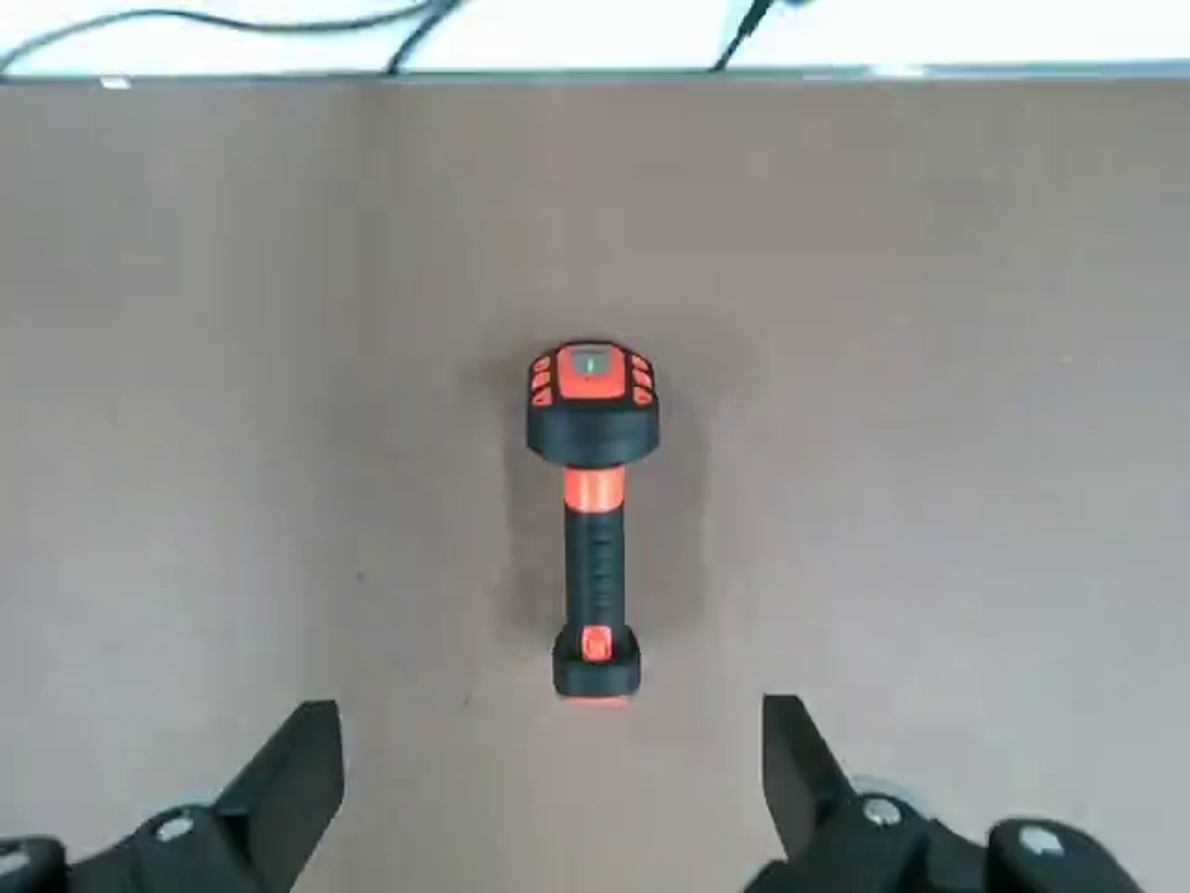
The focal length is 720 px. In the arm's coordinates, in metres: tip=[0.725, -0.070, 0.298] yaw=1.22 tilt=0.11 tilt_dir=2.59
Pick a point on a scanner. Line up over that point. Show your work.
Scanner: at (592, 512)
Going straight down, the gripper lands at: (573, 549)
Error right in the picture ≈ 0.010 m
Error up in the picture ≈ 0.020 m
Picture right, in the arm's axes = (cos(yaw), sin(yaw)) = (cos(1.22), sin(1.22)) = (0.344, 0.939)
Picture up, in the arm's axes = (-sin(yaw), cos(yaw)) = (-0.939, 0.344)
Move = error right * picture right + error up * picture up = 0.010 * (0.344, 0.939) + 0.020 * (-0.939, 0.344) = (-0.015, 0.016) m
New position = tip + move = (0.725, -0.070) + (-0.015, 0.016) = (0.710, -0.054) m
Length of the move = sqrt((-0.015)^2 + 0.016^2) = 0.022 m
Lined up before moving (within 0.02 m)? 0.022 >= 0.02, so no
